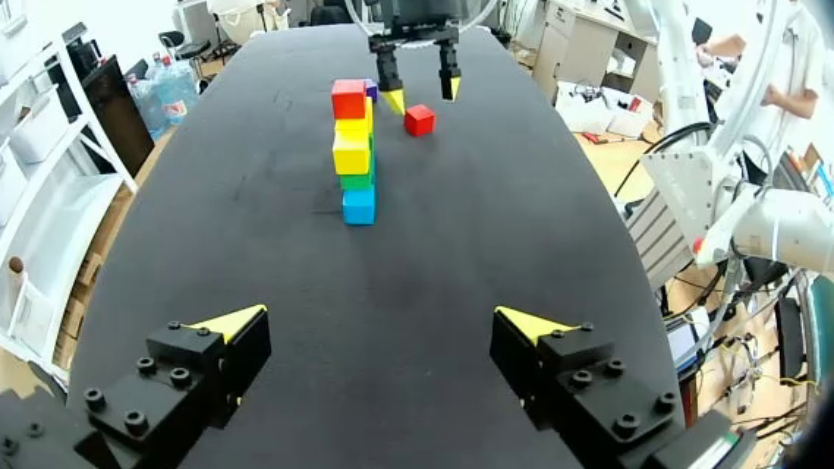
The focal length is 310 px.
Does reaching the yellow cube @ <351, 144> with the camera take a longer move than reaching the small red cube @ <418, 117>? no
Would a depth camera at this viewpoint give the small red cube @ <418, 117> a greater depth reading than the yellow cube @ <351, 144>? yes
